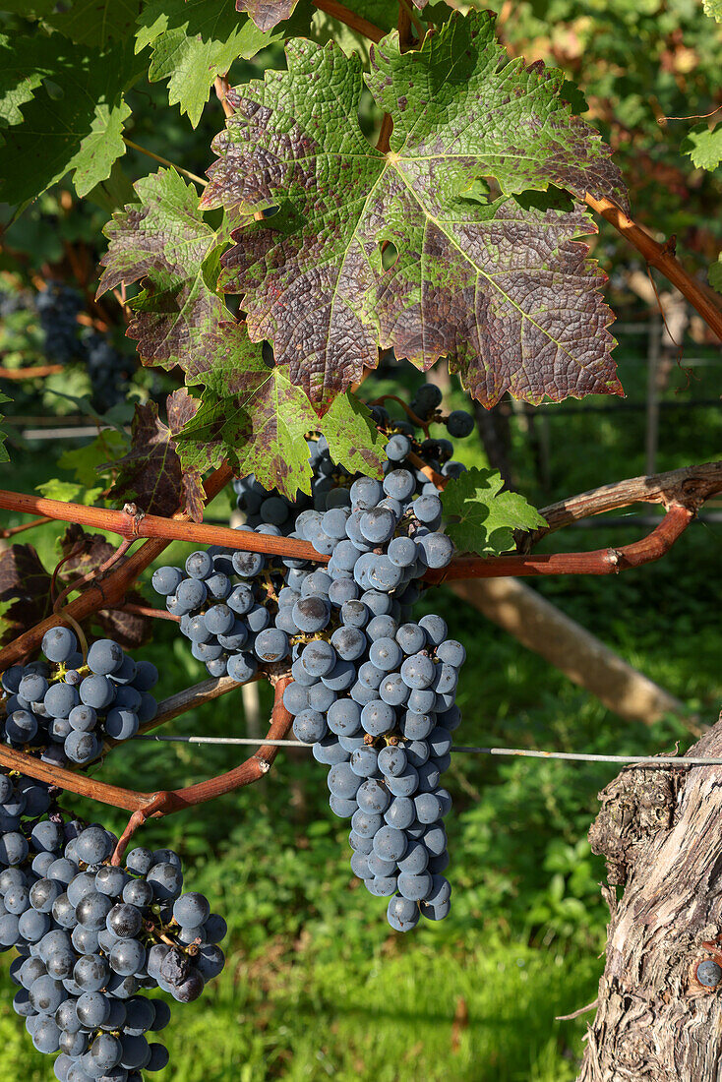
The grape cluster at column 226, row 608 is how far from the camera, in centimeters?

Approx. 50.5 centimeters

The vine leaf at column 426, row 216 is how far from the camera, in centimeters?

Approx. 47.4 centimeters

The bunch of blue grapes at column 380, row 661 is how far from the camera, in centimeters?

Approx. 47.4 centimeters

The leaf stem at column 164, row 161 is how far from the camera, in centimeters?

Approx. 60.1 centimeters

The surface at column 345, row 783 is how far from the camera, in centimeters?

Approx. 48.7 centimeters

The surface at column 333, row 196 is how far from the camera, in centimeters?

Approx. 47.0 centimeters

